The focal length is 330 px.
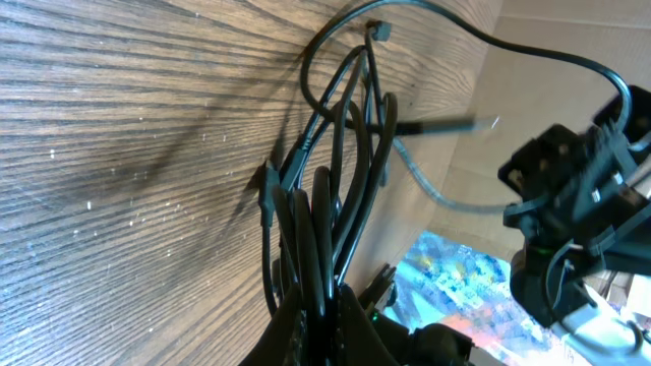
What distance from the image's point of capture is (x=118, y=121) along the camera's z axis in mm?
117

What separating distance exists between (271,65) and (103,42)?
3.26 inches

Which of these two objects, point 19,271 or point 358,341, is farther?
point 19,271

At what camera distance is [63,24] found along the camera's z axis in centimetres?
9.4

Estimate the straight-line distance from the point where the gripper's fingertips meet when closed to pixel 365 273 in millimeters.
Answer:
434

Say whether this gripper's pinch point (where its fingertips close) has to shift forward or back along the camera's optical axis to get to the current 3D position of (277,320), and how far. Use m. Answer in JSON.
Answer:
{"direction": "back", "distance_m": 0.025}

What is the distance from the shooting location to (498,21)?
791 mm

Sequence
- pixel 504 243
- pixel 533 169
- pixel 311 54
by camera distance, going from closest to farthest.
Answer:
pixel 311 54 → pixel 533 169 → pixel 504 243

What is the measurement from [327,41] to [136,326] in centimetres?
19.1

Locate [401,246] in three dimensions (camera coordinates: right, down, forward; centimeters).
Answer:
(15.9, 13.4, 70.4)

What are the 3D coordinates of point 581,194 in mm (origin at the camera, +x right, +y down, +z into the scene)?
(200, 9, 257)

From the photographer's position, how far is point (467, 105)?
82.3 centimetres

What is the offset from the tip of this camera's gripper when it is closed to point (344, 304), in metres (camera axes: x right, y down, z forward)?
(0.005, -0.005, -0.017)

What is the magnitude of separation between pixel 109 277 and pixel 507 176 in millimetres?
320

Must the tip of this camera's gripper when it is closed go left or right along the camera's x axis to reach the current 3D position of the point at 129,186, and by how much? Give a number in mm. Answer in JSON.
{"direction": "left", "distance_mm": 76}

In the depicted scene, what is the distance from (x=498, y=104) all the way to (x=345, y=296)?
2.935 ft

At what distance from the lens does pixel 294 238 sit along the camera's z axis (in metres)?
0.09

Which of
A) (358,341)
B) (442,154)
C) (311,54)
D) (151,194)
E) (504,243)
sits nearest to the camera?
(358,341)

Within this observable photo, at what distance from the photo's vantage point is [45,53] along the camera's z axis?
93 mm

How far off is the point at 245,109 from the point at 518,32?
2.781ft

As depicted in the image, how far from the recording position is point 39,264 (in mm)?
110

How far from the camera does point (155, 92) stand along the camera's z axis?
0.408 ft

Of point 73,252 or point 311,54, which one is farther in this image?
point 311,54

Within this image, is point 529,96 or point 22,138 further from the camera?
point 529,96

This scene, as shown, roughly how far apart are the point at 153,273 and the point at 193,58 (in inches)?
3.90

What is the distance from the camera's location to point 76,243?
118 mm

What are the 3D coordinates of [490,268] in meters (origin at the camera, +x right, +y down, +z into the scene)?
(0.480, 0.250, 0.961)
